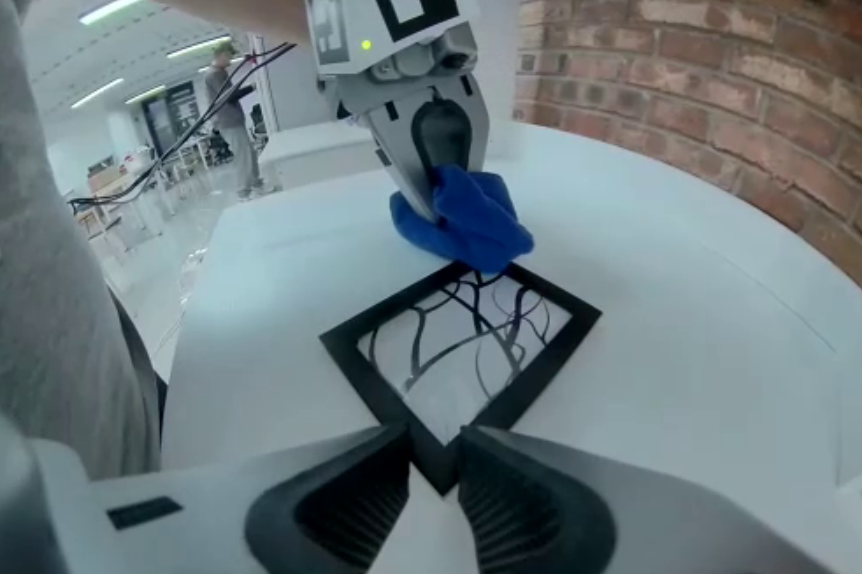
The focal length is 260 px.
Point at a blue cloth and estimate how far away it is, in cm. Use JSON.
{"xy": [480, 229], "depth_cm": 16.9}
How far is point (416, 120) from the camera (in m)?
0.16
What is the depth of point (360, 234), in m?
0.26
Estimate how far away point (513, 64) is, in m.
0.43
